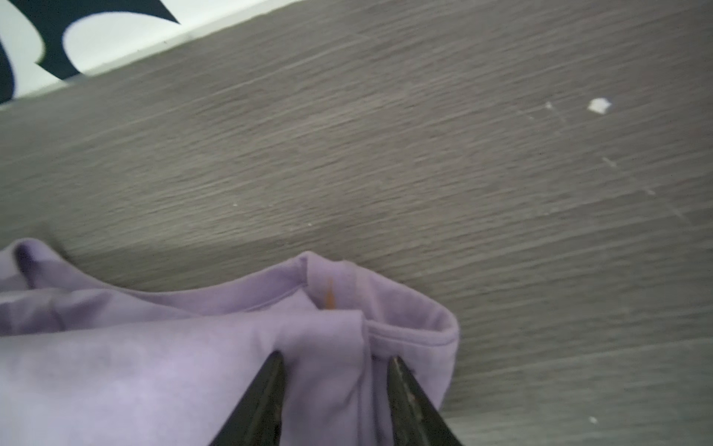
Seen from the camera, the spot at (300,237) lies at a depth of 12.8 centimetres.
Along the camera's viewing axis, the spot at (551,320) is 10.3 centimetres out.
The camera depth at the spot at (328,118) is 13.8 centimetres.
The vector from the spot at (328,118) to the spot at (551,320) has a length of 13.6 centimetres.
The spot at (360,426) has a depth from the camera of 9.4 centimetres.
The camera sees the spot at (47,425) at a depth of 9.8 centimetres.
The distance between the lens and the spot at (302,287) is 11.9 centimetres.
distance from the spot at (508,235) to the spot at (300,237) is roughly 9.7 centimetres
